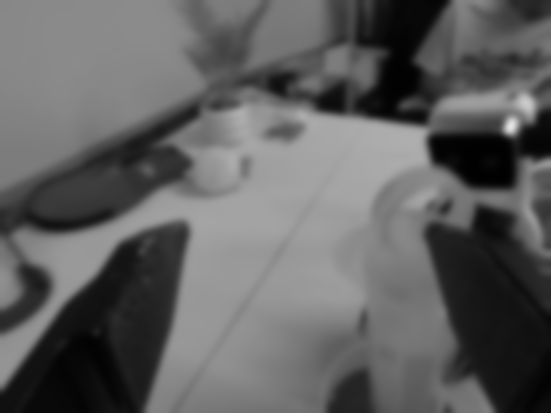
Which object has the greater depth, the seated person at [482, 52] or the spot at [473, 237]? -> The seated person at [482, 52]
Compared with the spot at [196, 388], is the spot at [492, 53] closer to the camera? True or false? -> False
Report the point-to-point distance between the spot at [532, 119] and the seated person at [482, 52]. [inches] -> 44.8 inches
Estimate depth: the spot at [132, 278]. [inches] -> 2.6 inches
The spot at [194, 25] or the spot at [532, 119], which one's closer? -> The spot at [532, 119]
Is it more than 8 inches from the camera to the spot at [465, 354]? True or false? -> False
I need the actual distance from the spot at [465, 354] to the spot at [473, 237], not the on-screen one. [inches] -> 1.1 inches
